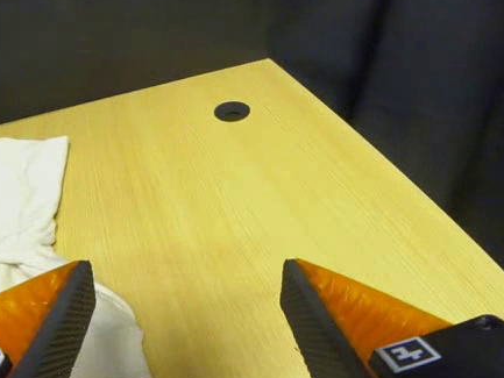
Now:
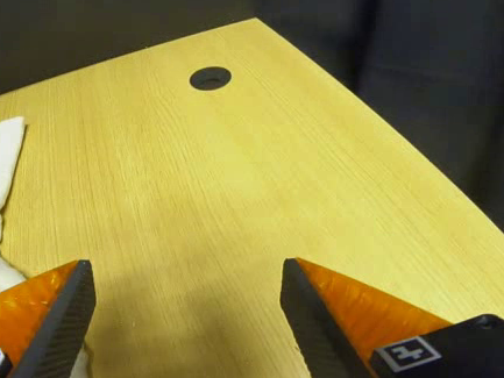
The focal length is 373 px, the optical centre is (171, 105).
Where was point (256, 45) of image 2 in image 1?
[270, 84]
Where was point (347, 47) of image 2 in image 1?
[347, 87]
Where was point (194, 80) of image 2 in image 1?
[218, 112]
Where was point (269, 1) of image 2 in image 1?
[282, 44]
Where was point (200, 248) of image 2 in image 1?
[230, 248]
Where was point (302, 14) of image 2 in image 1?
[309, 56]
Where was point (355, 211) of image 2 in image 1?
[352, 221]
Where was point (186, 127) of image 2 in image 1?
[211, 152]
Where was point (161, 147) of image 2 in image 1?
[193, 167]
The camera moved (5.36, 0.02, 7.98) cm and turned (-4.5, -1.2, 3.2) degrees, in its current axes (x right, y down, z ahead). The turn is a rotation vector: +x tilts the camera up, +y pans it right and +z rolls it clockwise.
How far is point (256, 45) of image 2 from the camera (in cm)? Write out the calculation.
Same point in image 1: (270, 84)
Lens distortion: too large to triangulate
Depth by eye ≈ 55.1 cm
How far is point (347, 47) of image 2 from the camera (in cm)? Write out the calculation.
Same point in image 1: (347, 87)
Lens distortion: too large to triangulate
Depth by eye ≈ 67.2 cm
